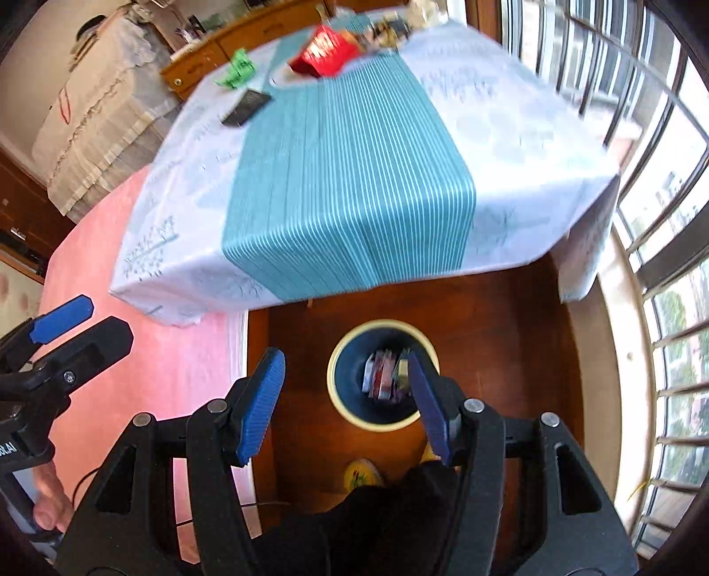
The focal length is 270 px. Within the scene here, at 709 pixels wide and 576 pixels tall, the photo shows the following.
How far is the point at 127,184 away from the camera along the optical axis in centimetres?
73.9

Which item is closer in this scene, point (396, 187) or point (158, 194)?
point (396, 187)

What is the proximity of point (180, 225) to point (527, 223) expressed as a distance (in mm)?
381

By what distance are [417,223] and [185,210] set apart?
26.9 cm

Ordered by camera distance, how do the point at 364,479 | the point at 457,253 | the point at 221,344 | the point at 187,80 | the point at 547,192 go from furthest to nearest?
1. the point at 187,80
2. the point at 364,479
3. the point at 221,344
4. the point at 457,253
5. the point at 547,192

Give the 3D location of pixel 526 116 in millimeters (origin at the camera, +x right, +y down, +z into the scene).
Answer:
(188, -171, 204)

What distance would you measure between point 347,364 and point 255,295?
0.41 metres

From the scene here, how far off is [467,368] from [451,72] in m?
0.73

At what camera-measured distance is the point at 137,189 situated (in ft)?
2.22

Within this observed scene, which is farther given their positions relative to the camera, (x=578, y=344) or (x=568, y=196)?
(x=578, y=344)

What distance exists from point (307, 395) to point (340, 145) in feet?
2.50

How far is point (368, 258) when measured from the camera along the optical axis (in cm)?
26.9

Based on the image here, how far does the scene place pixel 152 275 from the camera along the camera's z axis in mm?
267

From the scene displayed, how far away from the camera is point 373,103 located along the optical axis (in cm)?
26.3

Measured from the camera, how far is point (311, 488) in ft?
2.25

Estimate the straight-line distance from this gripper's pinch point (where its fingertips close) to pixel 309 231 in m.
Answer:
0.13

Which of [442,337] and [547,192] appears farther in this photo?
[442,337]

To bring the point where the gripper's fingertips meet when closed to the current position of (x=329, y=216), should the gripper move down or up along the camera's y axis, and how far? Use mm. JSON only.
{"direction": "up", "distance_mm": 87}

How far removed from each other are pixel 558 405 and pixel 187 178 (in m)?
1.04

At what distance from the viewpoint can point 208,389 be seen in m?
0.47

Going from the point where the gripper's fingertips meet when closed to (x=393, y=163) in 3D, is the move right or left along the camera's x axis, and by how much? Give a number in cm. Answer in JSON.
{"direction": "right", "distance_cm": 3.9}

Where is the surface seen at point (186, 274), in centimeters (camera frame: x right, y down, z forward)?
(-17.7, -0.5, 26.3)

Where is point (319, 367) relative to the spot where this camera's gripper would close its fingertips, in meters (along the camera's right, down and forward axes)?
(-0.090, 0.246, 0.704)

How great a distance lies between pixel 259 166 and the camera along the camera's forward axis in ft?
0.89

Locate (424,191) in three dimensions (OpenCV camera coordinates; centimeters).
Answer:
(6.0, -6.9, 20.2)

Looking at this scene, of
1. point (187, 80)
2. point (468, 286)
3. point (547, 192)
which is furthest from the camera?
point (187, 80)

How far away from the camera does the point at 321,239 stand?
23.3cm
